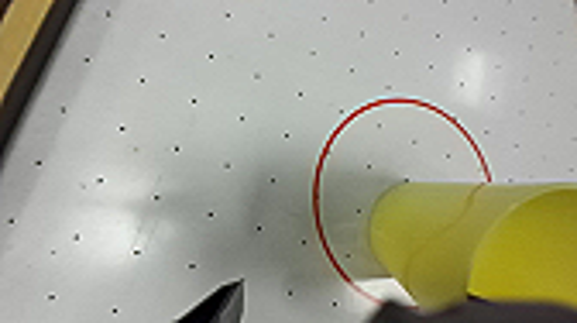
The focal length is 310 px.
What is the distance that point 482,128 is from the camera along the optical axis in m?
0.214

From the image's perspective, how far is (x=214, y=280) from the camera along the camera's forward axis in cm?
15.6

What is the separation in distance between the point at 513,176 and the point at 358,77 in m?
0.131

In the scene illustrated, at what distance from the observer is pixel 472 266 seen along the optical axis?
0.351 ft

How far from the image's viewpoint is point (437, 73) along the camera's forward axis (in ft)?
0.689

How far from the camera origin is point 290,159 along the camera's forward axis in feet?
0.572

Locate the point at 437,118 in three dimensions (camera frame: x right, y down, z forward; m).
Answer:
(0.099, -0.028, 0.205)

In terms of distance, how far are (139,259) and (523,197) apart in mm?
162

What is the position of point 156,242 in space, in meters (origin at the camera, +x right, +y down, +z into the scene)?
(-0.064, 0.039, 0.151)

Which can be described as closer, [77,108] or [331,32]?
[77,108]

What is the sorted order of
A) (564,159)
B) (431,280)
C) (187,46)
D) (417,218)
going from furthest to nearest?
(564,159), (187,46), (417,218), (431,280)

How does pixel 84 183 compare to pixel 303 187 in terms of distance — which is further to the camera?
pixel 303 187

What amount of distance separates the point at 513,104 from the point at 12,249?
30.7 cm

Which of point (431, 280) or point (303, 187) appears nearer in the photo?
point (431, 280)

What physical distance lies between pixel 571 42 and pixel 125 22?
32.5cm

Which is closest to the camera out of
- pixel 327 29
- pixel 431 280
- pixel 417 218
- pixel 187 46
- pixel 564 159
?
pixel 431 280

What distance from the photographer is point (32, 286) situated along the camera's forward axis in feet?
0.443

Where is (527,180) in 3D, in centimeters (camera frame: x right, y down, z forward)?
(16.8, 1.3, 21.9)

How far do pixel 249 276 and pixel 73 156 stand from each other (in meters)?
0.102

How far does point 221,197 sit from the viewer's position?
162mm

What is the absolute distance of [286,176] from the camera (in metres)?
0.173

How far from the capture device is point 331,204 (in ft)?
0.582

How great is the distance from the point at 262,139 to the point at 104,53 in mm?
90
